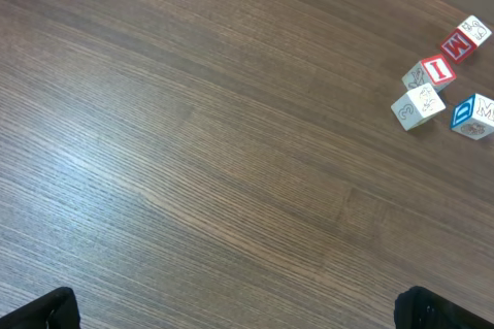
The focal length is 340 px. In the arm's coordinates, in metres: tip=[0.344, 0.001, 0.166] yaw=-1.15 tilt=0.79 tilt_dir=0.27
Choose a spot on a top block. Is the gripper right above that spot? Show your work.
Top block: pixel (472, 32)
Spot straight below the gripper: (205, 299)
Gap right in the image ≈ 0.271 m
Gap up in the image ≈ 0.273 m
Image right, in the arm's axes = (cos(yaw), sin(yaw)) = (cos(-1.15), sin(-1.15)) = (0.408, -0.913)
Image up, in the arm's axes = (-sin(yaw), cos(yaw)) = (0.913, 0.408)
Move = gap right × image right + gap up × image up = 0.271 × (0.408, -0.913) + 0.273 × (0.913, 0.408) = (0.360, -0.136) m
Target = tip + move = (0.344, 0.001) + (0.360, -0.136) = (0.704, -0.135) m
Distance to move = √(0.360² + (-0.136)²) = 0.385 m
Lined up (within 0.02 m)? 0.385 ≥ 0.02, so no
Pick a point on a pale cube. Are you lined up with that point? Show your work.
Pale cube: pixel (420, 104)
Spot straight below the gripper: (205, 299)
Gap right in the image ≈ 0.193 m
Gap up in the image ≈ 0.177 m
Image right, in the arm's axes = (cos(yaw), sin(yaw)) = (cos(-1.15), sin(-1.15)) = (0.408, -0.913)
Image up, in the arm's axes = (-sin(yaw), cos(yaw)) = (0.913, 0.408)
Move = gap right × image right + gap up × image up = 0.193 × (0.408, -0.913) + 0.177 × (0.913, 0.408) = (0.240, -0.104) m
Target = tip + move = (0.344, 0.001) + (0.240, -0.104) = (0.584, -0.103) m
Distance to move = √(0.240² + (-0.104)²) = 0.262 m
Lined up (within 0.02 m)? 0.262 ≥ 0.02, so no
